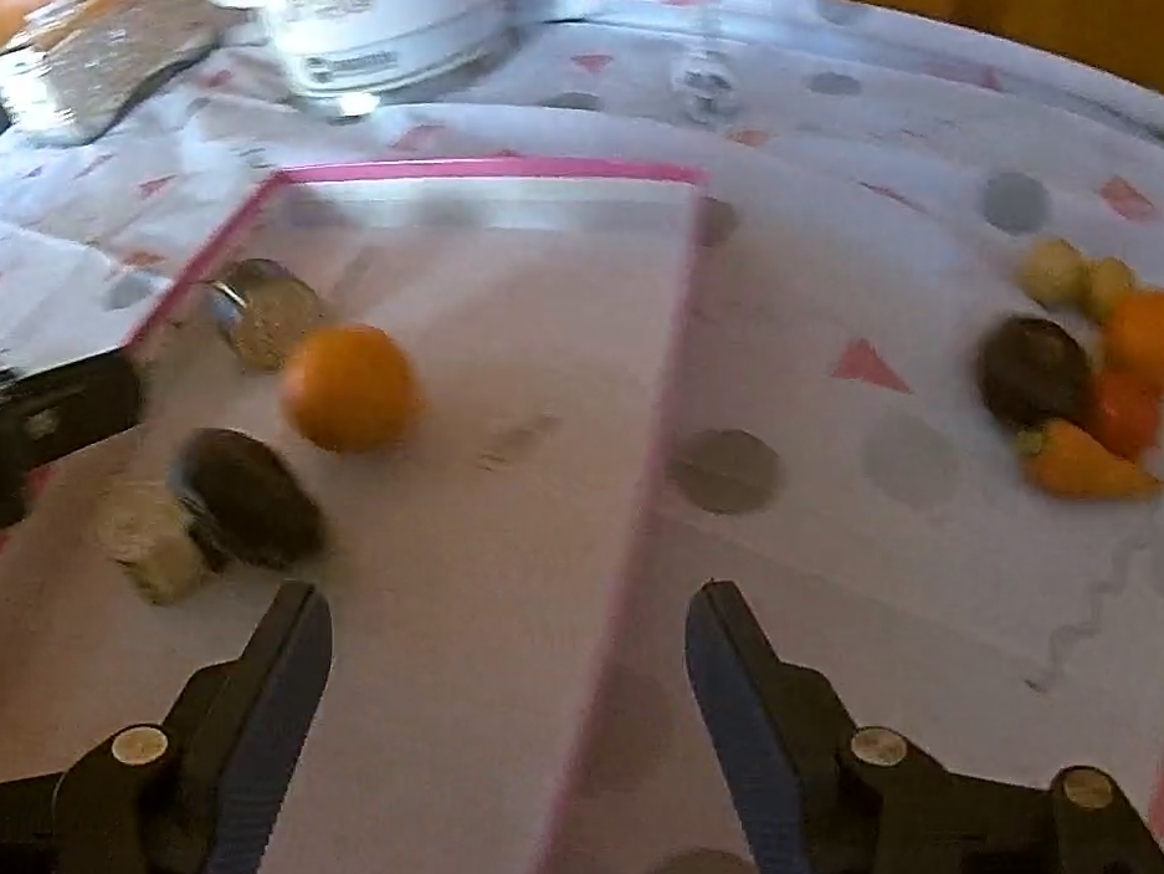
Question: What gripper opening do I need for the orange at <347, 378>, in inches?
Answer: 1.5in

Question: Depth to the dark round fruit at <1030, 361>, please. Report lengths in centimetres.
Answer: 19.7cm

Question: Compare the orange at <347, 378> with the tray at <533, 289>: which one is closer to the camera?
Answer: the orange

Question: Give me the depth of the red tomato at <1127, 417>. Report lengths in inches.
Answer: 7.1in

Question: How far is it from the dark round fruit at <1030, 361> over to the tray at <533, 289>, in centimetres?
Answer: 17.4cm

